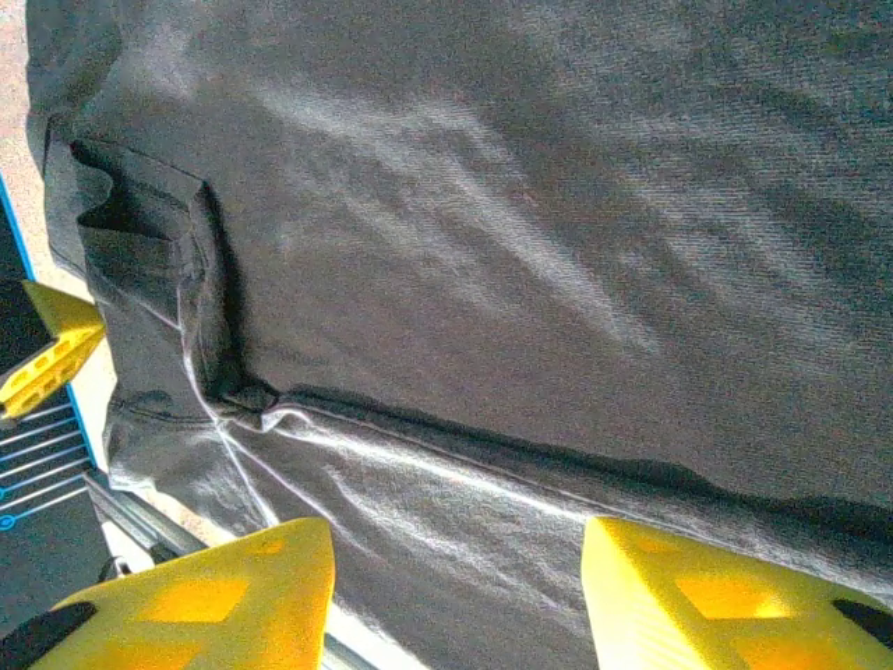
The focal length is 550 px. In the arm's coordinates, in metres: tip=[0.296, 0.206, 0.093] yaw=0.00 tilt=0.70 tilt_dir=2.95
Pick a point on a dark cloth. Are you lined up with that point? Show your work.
Dark cloth: at (456, 279)
Where the gripper would land, going straight down: (645, 387)
Error right in the picture ≈ -0.067 m
Error up in the picture ≈ 0.022 m
Picture right, in the arm's axes = (cos(yaw), sin(yaw)) = (cos(0.00), sin(0.00)) = (1.000, 0.000)
Picture up, in the arm's axes = (-sin(yaw), cos(yaw)) = (0.000, 1.000)
Move = error right · picture right + error up · picture up = -0.067 · (1.000, 0.000) + 0.022 · (0.000, 1.000) = (-0.067, 0.022) m
Goal = tip + move = (0.296, 0.206) + (-0.067, 0.022) = (0.229, 0.228) m
Distance to move = √((-0.067)² + 0.022²) = 0.071 m
Lined up (within 0.02 m)? 0.071 ≥ 0.02, so no
